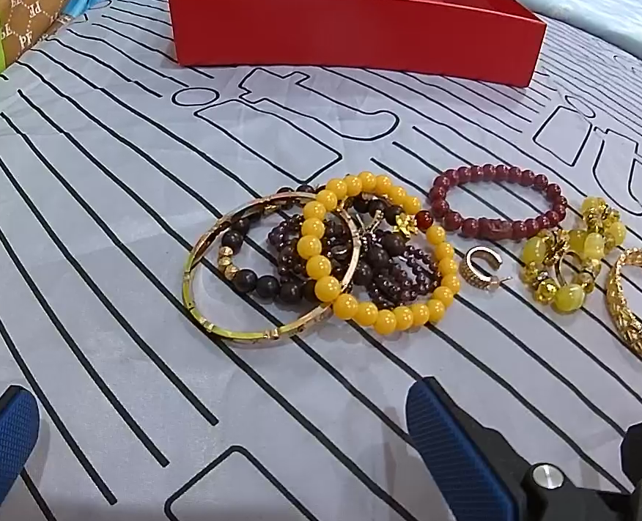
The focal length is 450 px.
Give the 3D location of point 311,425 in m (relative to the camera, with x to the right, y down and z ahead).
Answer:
(-0.001, 0.047, 0.124)

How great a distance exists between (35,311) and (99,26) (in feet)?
0.892

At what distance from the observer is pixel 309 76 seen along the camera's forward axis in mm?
252

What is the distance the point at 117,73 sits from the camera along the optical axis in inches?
9.55

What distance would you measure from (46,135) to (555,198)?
0.853ft

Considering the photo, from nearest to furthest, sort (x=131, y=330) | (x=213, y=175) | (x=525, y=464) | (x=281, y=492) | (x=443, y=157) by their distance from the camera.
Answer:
(x=525, y=464) → (x=281, y=492) → (x=131, y=330) → (x=213, y=175) → (x=443, y=157)

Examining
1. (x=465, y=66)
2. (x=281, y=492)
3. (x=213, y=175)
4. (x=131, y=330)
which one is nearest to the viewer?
(x=281, y=492)

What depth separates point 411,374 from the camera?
139 mm

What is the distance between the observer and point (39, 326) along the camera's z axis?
0.430 ft

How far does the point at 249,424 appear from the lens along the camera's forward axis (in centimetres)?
12.2

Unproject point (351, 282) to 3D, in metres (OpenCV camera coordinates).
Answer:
(0.010, 0.007, 0.140)

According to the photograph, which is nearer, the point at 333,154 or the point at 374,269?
the point at 374,269

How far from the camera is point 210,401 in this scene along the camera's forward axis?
0.410 feet

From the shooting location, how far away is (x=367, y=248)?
15.0cm

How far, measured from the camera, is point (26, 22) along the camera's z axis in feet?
0.892

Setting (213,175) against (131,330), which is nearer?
(131,330)

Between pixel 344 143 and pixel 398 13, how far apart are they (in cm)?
9.9

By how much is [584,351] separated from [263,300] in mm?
124

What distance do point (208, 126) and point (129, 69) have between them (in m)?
0.094

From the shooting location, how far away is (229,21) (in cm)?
23.2

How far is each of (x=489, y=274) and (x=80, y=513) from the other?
0.528 ft

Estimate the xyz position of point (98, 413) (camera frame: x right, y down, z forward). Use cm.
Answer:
(-6.4, 4.7, 11.6)

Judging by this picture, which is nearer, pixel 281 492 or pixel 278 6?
pixel 281 492
